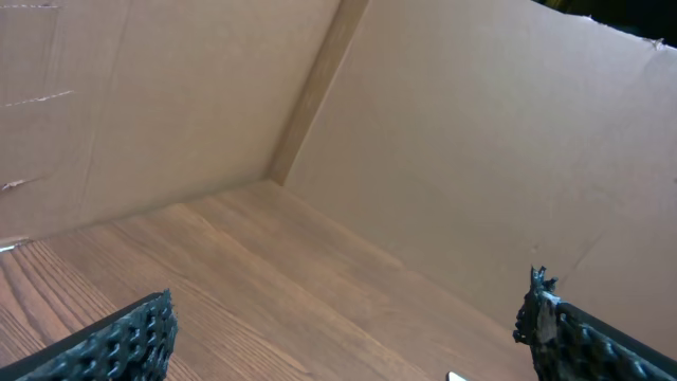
Q: Please tell me the depth of the surface at (274,250) as seen from the camera. [cm] Return JSON.
A: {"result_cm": 78.2}
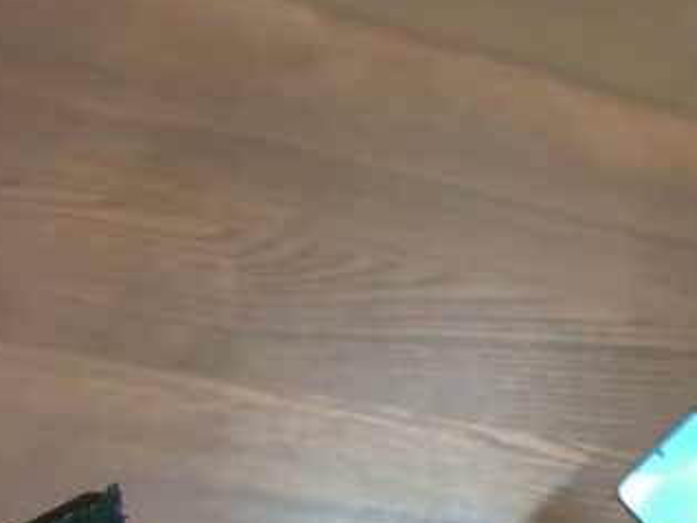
Q: Please tell me the depth of the surface at (201,405) as seen from the camera. [cm] Return JSON.
A: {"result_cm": 51.9}
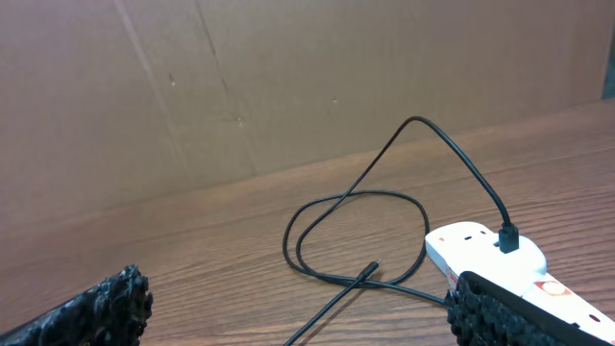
Q: Please tell me the depth of the surface at (105,109) as seen from the camera. [cm] Return JSON.
A: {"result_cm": 62.0}
